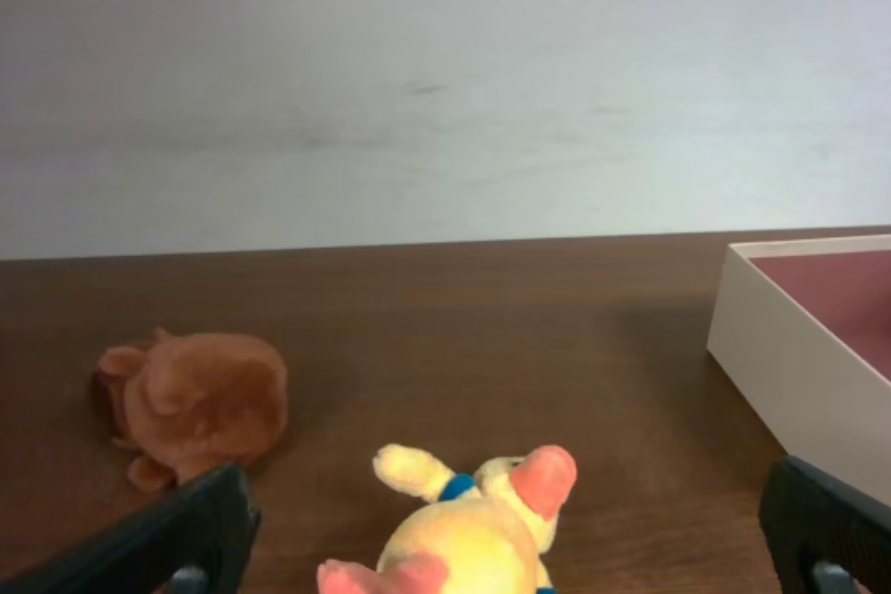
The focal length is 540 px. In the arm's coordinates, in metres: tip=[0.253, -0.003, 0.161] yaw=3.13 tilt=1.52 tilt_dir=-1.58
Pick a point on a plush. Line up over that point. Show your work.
Plush: pixel (193, 386)
Where the gripper would land: below the image
Error right in the image ≈ -0.174 m
Error up in the image ≈ 0.160 m
Image right, in the arm's axes = (cos(yaw), sin(yaw)) = (cos(3.13), sin(3.13)) = (-1.000, 0.012)
Image up, in the arm's axes = (-sin(yaw), cos(yaw)) = (-0.012, -1.000)
Move = error right · image right + error up · image up = -0.174 · (-1.000, 0.012) + 0.160 · (-0.012, -1.000) = (0.172, -0.162) m
New position = tip + move = (0.253, -0.003) + (0.172, -0.162) = (0.425, -0.165) m
Length of the move = √(0.172² + (-0.162)²) = 0.236 m
Lined up already (within 0.02 m)? 0.236 ≥ 0.02, so no
